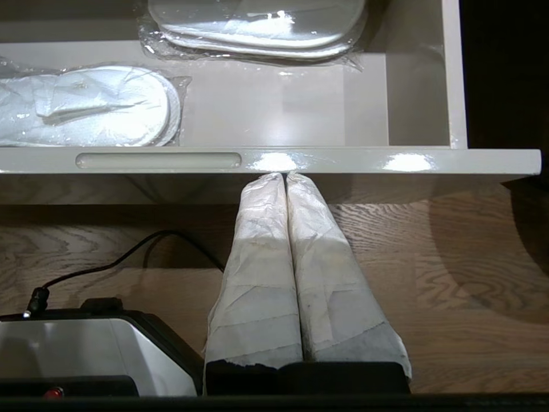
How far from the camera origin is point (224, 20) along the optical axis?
0.45 metres

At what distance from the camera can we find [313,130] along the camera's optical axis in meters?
0.47

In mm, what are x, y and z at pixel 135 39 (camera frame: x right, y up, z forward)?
(-184, 219, 477)

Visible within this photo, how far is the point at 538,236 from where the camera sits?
89.3 cm

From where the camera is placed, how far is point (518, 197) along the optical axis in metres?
0.90

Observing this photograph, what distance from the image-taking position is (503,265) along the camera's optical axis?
878 millimetres

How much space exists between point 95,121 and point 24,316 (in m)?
0.39

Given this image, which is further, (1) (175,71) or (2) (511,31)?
(2) (511,31)

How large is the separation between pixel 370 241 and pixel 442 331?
0.841 ft

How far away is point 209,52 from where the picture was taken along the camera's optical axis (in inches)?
18.79

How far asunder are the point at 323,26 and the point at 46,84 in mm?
340

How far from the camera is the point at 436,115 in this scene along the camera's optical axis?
35.7 centimetres

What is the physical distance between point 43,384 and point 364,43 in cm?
70.3

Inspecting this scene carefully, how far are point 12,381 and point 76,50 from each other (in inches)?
20.68

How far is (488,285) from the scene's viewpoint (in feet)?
2.86

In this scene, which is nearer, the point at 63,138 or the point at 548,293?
the point at 63,138

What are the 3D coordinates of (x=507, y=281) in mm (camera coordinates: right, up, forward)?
(531, -172, 875)

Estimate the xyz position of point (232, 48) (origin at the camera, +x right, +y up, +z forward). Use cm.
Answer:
(-5.4, 19.8, 46.6)

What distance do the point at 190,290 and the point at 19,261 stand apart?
1.333ft

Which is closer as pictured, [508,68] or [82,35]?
[82,35]

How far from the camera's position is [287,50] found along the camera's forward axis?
46.2 centimetres
